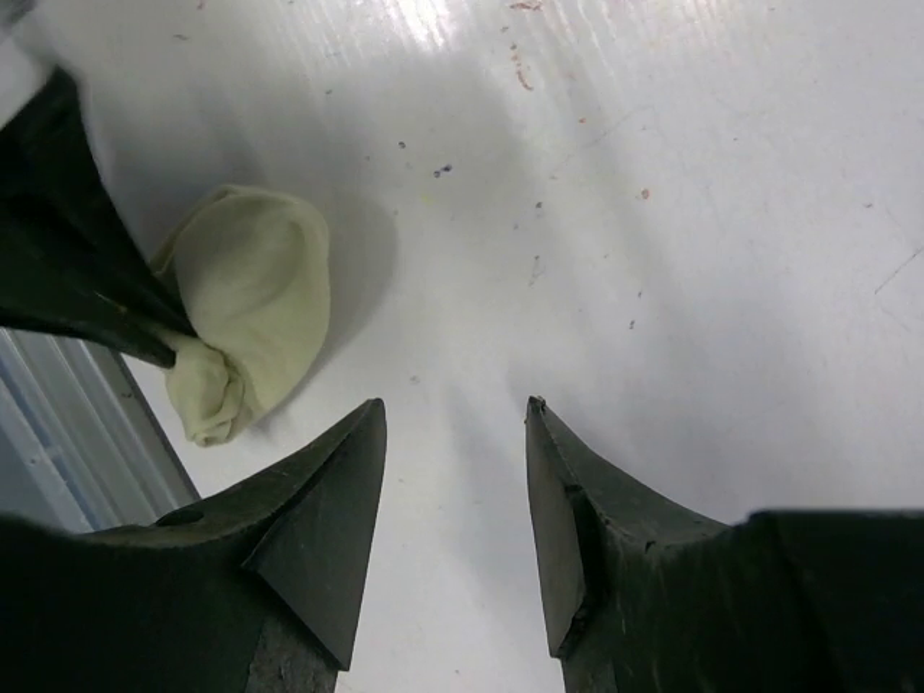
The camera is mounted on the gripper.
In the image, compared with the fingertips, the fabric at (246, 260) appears higher.
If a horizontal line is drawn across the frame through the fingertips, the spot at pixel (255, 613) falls below it.
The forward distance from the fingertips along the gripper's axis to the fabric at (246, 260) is 2.1 in.
